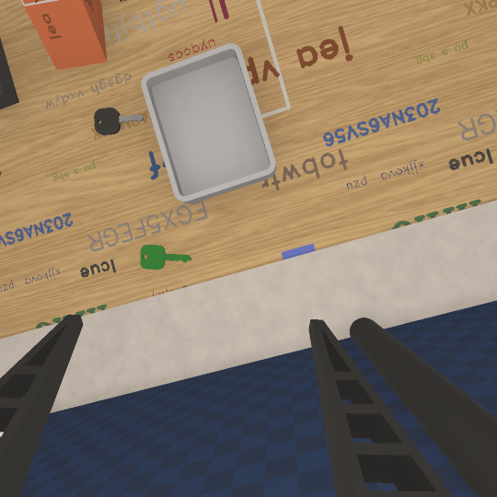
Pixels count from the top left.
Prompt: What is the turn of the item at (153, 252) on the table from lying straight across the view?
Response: About 2 degrees

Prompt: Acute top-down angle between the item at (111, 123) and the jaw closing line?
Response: About 4 degrees

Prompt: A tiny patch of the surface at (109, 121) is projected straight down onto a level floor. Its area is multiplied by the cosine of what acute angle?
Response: About 0 degrees

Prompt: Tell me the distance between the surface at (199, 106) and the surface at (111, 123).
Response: About 7.5 cm

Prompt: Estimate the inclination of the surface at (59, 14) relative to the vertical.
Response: About 39 degrees

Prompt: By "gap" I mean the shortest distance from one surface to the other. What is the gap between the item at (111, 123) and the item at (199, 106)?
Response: About 1.0 cm

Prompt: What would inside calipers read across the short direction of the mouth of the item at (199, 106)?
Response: About 7.4 cm

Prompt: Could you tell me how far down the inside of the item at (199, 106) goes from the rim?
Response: About 1.3 cm

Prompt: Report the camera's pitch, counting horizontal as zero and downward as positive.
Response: About 86 degrees

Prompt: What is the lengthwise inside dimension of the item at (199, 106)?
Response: About 9.7 cm

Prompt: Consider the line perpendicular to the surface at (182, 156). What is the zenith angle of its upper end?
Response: About 0 degrees

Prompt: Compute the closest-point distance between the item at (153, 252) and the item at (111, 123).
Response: About 9.7 cm

